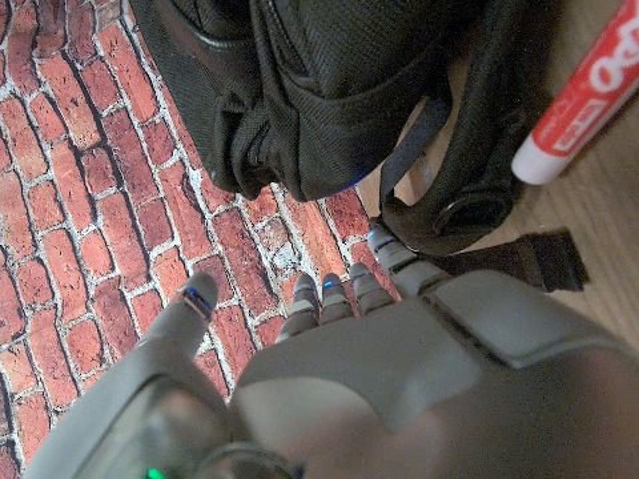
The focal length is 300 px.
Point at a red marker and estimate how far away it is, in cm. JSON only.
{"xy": [599, 87], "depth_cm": 9.3}
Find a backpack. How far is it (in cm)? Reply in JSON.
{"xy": [337, 92], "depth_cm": 10.6}
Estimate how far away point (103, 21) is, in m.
0.61
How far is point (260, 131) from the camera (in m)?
0.19
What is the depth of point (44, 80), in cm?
61.3
